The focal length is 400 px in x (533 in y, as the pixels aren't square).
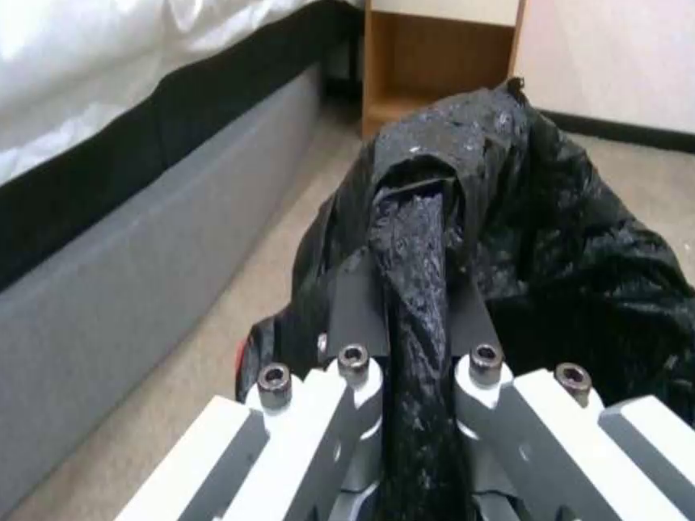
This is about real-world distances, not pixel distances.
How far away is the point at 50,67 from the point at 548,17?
1.280 m

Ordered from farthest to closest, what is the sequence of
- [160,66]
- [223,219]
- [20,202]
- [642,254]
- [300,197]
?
[300,197] > [223,219] > [160,66] > [20,202] > [642,254]

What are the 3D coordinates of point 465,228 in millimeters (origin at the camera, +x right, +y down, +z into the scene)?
(33, -7, 109)

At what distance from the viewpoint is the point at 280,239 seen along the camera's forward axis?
0.821m

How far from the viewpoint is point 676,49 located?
1.097m

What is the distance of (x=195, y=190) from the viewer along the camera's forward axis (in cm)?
59.9

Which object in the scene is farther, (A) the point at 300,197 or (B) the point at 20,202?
(A) the point at 300,197

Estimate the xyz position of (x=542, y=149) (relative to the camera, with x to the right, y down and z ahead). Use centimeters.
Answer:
(9.1, -3.9, 18.1)

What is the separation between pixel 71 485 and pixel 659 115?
1.550 m

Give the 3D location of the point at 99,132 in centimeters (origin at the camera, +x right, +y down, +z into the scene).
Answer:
(-27.2, -10.6, 44.2)

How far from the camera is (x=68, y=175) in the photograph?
0.419 meters

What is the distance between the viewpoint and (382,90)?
49.49 inches

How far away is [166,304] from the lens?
0.577 metres

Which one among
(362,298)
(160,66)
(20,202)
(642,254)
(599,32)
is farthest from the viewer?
(599,32)

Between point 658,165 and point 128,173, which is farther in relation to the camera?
point 658,165

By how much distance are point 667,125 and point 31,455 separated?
62.56 inches

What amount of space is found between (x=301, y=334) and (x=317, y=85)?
1.132 meters

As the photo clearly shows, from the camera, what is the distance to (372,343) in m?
0.097

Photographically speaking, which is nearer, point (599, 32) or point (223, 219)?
point (223, 219)

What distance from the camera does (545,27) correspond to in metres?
1.190

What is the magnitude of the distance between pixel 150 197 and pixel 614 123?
4.366 ft

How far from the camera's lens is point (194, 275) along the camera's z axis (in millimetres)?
621

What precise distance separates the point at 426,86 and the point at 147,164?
3.388ft
